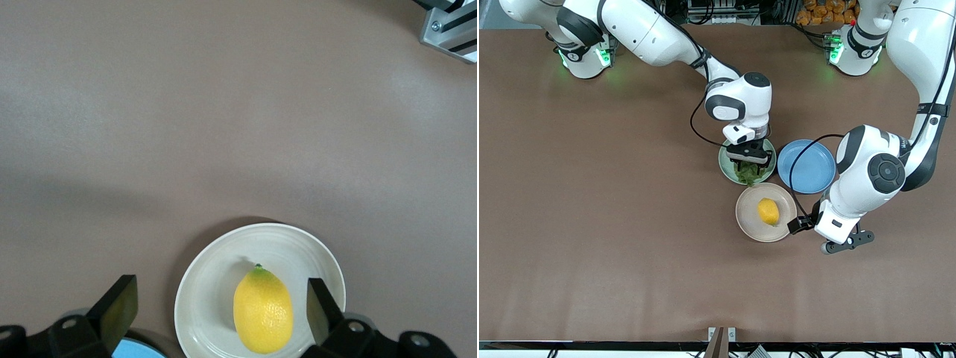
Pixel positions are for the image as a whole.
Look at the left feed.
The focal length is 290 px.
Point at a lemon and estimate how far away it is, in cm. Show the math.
Location: (262, 310)
Edges: (233, 309), (292, 309)
Apparent span = 292 − 233 = 59 px
Physical span ≈ 5.9 cm
Distance from the camera = focal length × physical span ÷ apparent span = 290 × 5.9 ÷ 59 = 29.0 cm
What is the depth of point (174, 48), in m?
0.30
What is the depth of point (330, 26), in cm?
32.9
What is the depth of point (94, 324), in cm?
11.2
